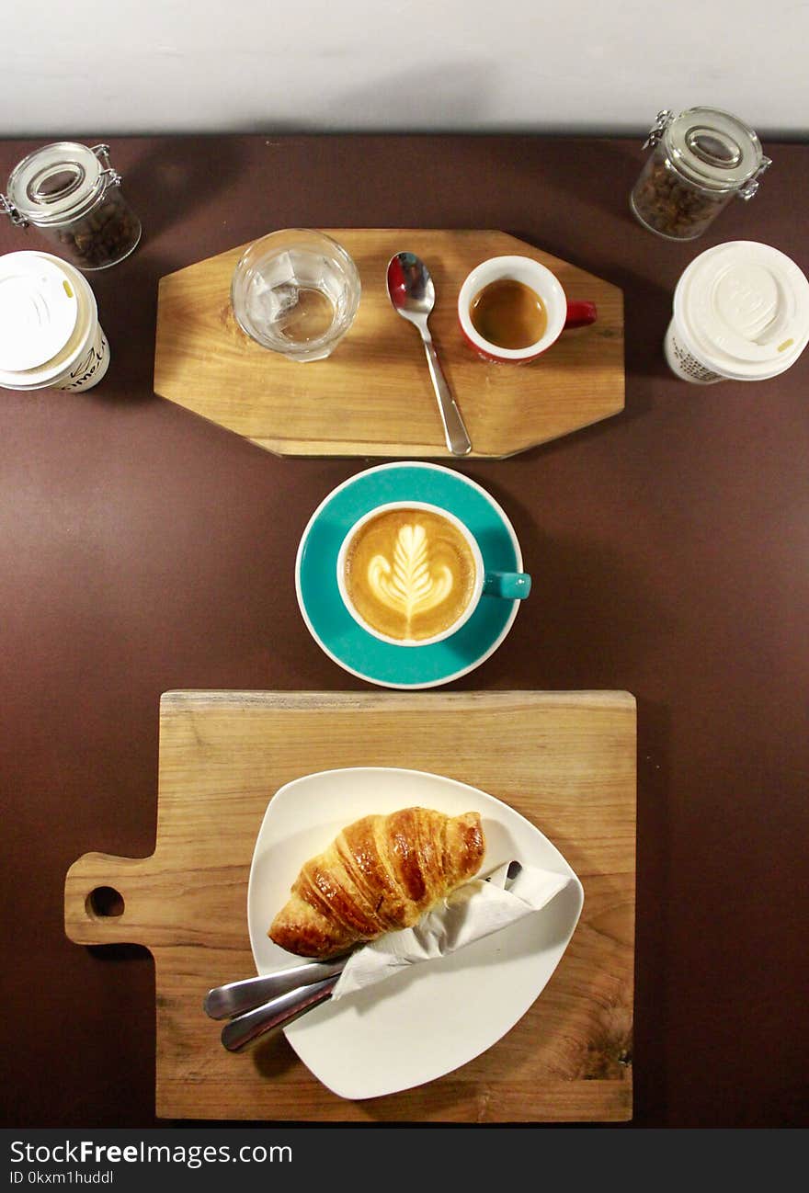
Tell me if the red espresso cup at (x=541, y=288) would slide into a 2 in opening without touching the sides. Yes or no?
Answer:
no
Tell me if the golden croissant would slide into a 6 in opening without touching the sides. Yes or no?
Answer:
yes
Tell me if the teal saucer would slide into a 2.9 in opening without touching the sides. Yes or no?
Answer:
no
Tell me if the glass jar with clip lid at (x=696, y=171) would slide into a 1.1 in opening without touching the sides. Yes or no?
Answer:
no
Sanity check: how long is the golden croissant really?
Answer:
5.7 in
